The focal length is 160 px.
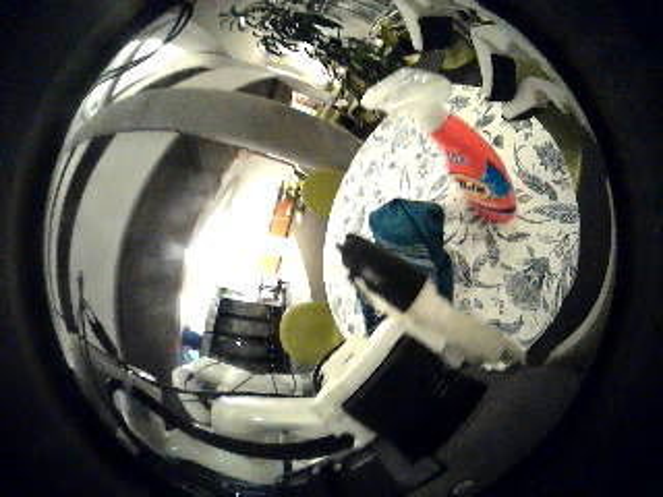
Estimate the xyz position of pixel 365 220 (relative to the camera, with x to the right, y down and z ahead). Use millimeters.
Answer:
(132, -91, 571)

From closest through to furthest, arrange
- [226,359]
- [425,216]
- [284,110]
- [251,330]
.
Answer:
[425,216] < [284,110] < [226,359] < [251,330]

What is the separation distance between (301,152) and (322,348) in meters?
1.840

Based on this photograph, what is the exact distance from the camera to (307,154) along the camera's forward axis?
5.091 feet

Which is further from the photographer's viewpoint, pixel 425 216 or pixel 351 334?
pixel 351 334

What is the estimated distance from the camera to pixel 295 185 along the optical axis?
4702 millimetres

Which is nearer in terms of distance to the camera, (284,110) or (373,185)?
(373,185)

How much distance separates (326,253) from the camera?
0.810 m

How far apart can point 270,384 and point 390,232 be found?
0.545 meters

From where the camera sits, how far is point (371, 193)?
570 mm

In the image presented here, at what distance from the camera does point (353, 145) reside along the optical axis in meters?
1.635

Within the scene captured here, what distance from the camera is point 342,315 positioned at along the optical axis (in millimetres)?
545

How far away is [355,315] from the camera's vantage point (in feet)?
1.596

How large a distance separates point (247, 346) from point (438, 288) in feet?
12.962

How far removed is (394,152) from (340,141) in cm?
137.0

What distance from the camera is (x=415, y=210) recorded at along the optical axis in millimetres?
301

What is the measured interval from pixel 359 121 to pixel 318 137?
1492 mm

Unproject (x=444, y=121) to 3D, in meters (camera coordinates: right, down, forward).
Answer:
(0.107, -0.116, 0.100)

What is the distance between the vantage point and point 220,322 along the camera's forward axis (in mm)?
2876

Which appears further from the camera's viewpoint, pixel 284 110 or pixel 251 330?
pixel 251 330

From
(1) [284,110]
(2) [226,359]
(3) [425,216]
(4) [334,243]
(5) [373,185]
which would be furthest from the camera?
(2) [226,359]

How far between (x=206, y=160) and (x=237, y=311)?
3244 millimetres

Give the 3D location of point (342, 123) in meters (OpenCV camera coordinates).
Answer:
(0.262, -2.483, 2.701)
